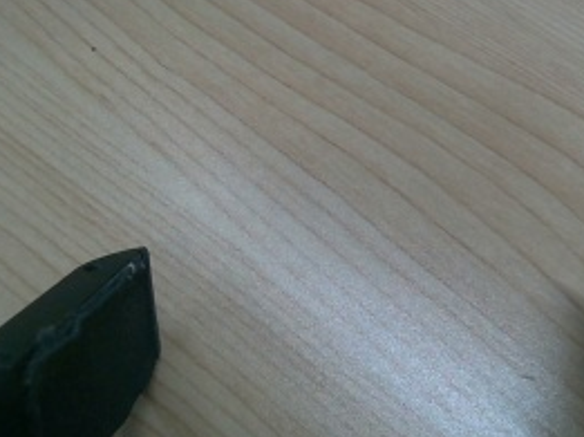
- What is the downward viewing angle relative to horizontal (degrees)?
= 60
